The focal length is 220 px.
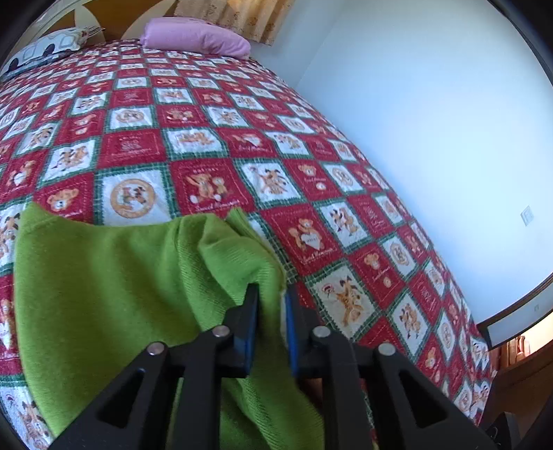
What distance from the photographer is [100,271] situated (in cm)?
11.3

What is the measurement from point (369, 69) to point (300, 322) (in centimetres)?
169.5

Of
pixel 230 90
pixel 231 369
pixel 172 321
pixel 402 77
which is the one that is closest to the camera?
pixel 231 369

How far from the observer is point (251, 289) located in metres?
0.107

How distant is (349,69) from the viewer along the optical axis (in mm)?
1258

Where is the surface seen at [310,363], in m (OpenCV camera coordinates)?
(0.012, 0.048, 0.062)

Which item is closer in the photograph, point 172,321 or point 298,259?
point 172,321

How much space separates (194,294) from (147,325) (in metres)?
0.041

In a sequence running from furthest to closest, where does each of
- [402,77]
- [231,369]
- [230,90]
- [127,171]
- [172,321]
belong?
1. [402,77]
2. [230,90]
3. [127,171]
4. [172,321]
5. [231,369]

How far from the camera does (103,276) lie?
4.43 inches

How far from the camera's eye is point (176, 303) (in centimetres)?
12.9

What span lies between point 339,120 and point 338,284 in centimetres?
156.0

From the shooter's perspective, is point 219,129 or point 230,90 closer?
point 219,129

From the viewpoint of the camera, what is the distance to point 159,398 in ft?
0.133

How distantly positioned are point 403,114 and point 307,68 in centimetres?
102.1

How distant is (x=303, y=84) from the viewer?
64.60 inches

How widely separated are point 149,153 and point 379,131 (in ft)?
4.588

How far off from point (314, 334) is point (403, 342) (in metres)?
0.238

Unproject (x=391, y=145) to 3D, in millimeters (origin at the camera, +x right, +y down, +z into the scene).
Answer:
(735, -514, 1161)

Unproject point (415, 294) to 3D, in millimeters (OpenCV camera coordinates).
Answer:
(237, 113, 291)

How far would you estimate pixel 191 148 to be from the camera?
268mm

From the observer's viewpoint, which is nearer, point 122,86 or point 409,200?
point 122,86

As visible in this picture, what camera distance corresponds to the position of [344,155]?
0.494 meters
